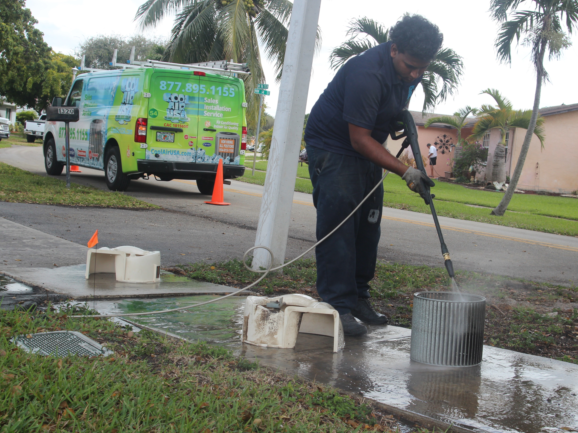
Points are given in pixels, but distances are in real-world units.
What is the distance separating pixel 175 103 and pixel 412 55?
26.0 feet

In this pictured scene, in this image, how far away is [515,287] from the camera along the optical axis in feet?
17.0

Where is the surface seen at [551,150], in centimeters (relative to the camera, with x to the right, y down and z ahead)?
(1242, -314, 2600)

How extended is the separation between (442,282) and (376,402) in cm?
305

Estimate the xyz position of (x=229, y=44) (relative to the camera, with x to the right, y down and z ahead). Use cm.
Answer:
(-217, -625, 1997)

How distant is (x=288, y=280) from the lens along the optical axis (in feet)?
15.2

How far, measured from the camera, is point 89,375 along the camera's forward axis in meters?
2.13

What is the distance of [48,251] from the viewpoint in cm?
468

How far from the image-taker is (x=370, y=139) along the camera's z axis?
312 cm

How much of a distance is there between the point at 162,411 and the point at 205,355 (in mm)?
656

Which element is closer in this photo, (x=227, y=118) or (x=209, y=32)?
(x=227, y=118)

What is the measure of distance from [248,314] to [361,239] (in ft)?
3.38

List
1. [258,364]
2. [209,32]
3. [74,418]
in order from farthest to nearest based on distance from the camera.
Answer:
[209,32] → [258,364] → [74,418]

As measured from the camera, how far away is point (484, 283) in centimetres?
520

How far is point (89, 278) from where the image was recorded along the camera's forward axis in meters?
3.99

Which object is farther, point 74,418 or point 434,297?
point 434,297

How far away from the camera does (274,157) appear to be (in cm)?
485

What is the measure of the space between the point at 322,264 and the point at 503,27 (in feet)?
43.9

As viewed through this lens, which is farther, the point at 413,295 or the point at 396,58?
the point at 413,295

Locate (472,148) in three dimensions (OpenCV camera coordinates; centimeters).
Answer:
(963, -356, 2887)

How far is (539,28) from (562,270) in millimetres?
10261

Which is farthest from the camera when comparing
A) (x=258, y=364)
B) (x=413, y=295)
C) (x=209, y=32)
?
(x=209, y=32)

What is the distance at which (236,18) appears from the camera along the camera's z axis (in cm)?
2055
